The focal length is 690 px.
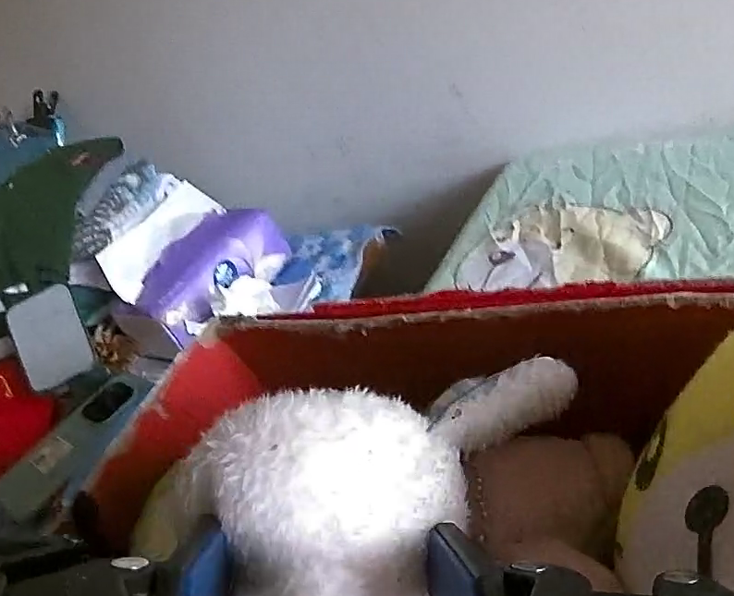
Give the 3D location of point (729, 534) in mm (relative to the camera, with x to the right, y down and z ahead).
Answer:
(71, 44, 115)

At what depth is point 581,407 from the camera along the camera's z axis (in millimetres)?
216

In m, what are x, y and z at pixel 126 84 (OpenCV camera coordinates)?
(-0.284, -0.261, 0.764)

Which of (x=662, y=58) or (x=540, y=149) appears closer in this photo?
(x=662, y=58)

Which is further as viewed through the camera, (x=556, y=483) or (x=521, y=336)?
(x=521, y=336)

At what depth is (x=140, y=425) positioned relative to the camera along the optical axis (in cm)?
25.0

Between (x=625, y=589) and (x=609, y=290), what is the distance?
0.295ft

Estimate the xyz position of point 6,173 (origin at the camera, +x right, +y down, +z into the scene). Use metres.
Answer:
(-0.503, -0.186, 0.868)

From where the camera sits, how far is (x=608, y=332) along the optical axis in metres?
0.20

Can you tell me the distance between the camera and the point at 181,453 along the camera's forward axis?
26.4 centimetres

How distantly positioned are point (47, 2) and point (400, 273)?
54.6 cm

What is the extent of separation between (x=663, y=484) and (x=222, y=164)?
714 millimetres

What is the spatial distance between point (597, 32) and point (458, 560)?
0.50m

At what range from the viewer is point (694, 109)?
0.50m

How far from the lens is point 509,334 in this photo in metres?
0.22

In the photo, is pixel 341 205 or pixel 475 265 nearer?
pixel 475 265

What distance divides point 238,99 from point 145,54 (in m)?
0.13

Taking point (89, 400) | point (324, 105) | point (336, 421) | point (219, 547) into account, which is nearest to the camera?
point (219, 547)

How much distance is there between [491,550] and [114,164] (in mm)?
620

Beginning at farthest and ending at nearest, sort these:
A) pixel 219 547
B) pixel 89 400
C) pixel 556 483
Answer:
pixel 89 400 → pixel 556 483 → pixel 219 547

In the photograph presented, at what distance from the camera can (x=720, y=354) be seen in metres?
0.14

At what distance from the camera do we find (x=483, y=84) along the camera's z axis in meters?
0.58

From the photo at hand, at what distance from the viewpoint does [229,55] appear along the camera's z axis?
67.9cm
